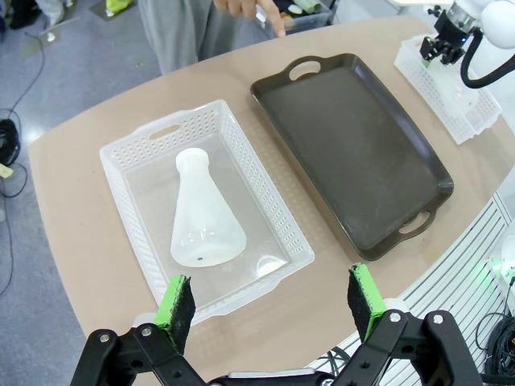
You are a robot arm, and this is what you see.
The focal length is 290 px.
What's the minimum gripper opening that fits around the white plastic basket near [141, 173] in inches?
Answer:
8 in
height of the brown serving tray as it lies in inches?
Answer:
1 in
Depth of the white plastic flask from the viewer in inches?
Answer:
14 in
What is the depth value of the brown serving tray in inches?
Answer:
21 in
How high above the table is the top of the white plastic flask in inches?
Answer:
4 in
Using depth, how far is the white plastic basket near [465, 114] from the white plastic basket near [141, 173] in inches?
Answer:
31 in
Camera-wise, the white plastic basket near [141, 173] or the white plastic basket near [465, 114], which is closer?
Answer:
the white plastic basket near [141, 173]
